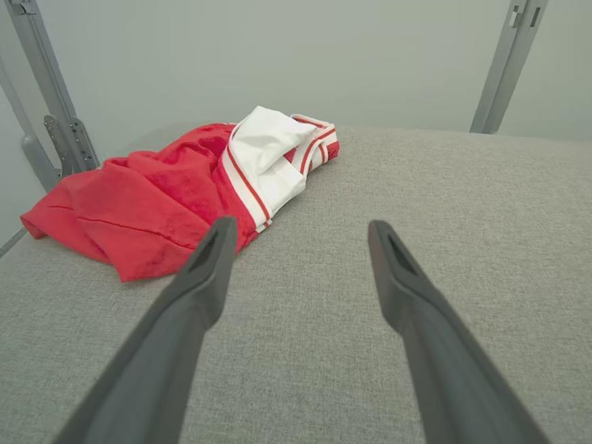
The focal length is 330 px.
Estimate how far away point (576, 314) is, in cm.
20.7
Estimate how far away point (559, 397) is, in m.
0.17
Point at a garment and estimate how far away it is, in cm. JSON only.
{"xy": [132, 211], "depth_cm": 23.5}
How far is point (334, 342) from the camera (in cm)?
19.7
